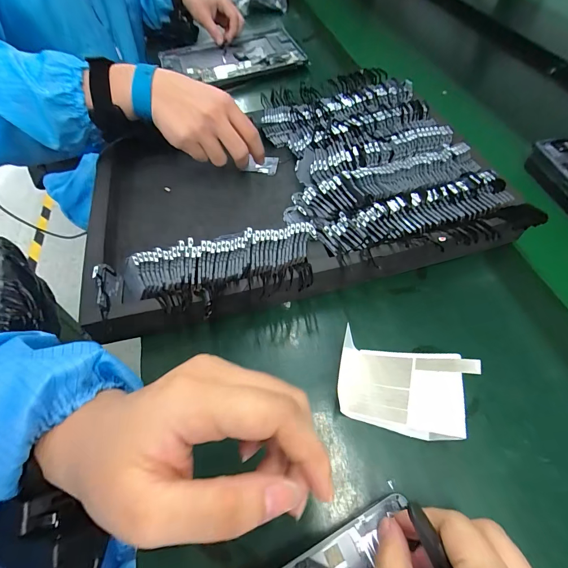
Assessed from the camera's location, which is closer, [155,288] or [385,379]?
[385,379]

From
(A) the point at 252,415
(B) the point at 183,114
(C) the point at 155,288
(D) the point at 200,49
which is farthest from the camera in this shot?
(D) the point at 200,49

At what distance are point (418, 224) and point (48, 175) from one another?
713 mm

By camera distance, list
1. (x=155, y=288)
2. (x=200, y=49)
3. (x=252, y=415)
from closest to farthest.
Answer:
(x=252, y=415) < (x=155, y=288) < (x=200, y=49)

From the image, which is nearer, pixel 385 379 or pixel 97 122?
pixel 385 379

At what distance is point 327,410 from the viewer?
262 millimetres

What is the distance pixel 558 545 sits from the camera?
0.678 feet

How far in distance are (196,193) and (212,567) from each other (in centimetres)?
35.8

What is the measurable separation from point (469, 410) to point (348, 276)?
14.6cm

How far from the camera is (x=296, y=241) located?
1.002 ft

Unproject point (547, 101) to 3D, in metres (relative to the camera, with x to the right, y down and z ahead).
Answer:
(1.040, -0.719, 1.265)

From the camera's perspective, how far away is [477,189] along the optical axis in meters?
0.31

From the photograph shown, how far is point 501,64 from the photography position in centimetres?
119.6

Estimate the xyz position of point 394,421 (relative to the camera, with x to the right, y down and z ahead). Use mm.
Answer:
(82, 103, 240)

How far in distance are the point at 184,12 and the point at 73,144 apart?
479 mm

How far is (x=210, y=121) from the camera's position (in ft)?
1.07

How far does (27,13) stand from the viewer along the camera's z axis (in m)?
0.41

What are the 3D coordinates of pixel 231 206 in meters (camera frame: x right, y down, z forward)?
(-0.064, -0.093, 0.390)

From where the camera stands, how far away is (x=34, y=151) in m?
0.36

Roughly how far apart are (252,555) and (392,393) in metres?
0.15

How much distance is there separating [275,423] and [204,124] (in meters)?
0.30

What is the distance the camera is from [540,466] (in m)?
0.23

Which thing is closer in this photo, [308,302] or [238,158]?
[308,302]
